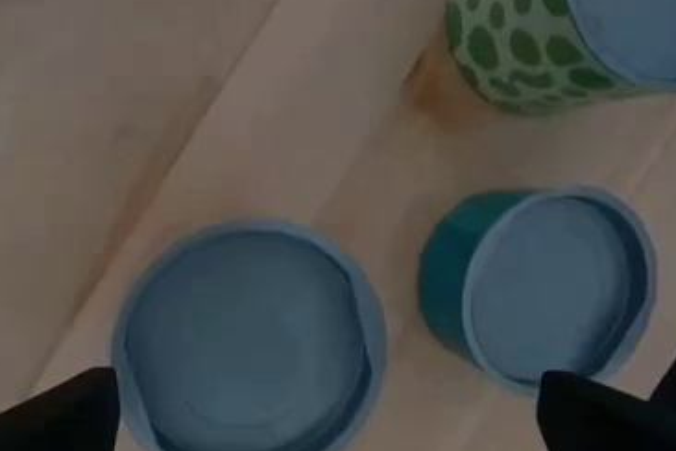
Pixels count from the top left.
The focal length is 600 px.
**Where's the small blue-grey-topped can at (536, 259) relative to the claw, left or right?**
right

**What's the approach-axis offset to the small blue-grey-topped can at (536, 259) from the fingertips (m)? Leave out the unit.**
0.081

